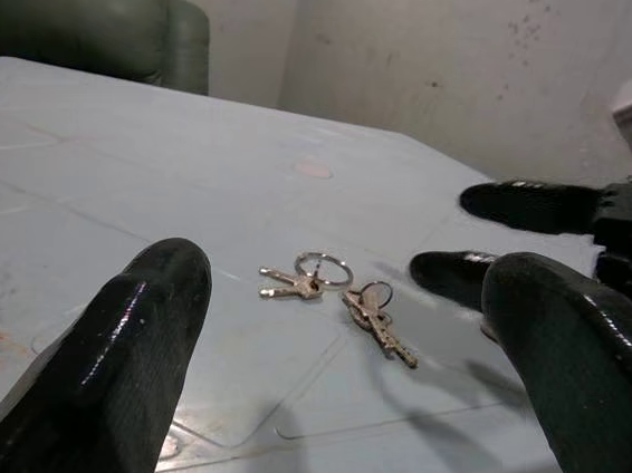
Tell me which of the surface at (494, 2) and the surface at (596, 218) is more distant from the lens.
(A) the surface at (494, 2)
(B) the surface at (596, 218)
A
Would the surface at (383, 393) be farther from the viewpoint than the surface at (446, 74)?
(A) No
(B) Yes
A
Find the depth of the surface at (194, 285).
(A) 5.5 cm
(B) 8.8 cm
B
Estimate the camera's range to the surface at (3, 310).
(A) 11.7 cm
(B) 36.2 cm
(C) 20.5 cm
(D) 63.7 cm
C
